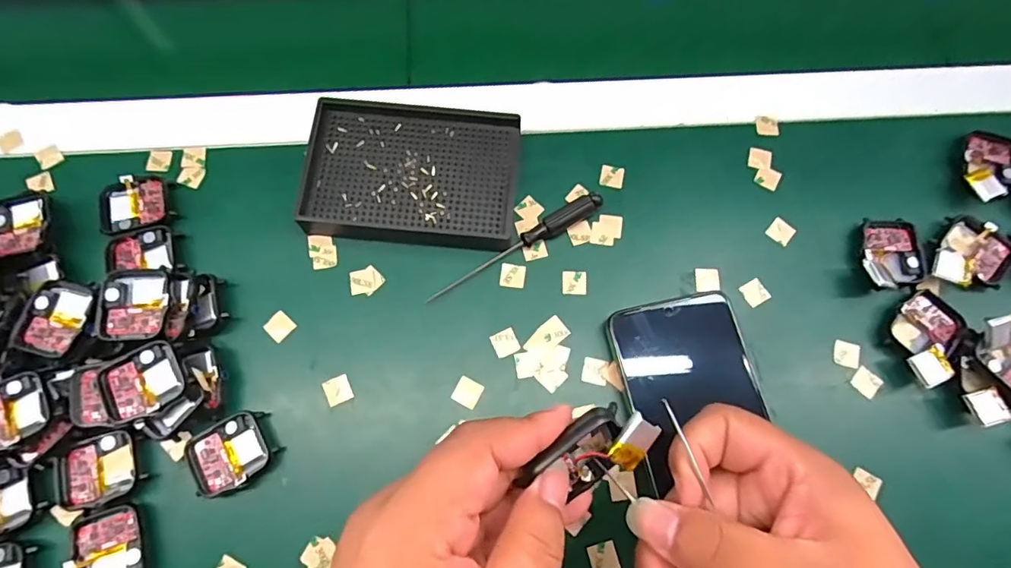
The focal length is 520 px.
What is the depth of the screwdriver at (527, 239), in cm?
33.6
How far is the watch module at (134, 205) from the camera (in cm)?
34.1
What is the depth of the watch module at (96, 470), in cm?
29.4
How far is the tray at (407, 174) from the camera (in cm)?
34.6
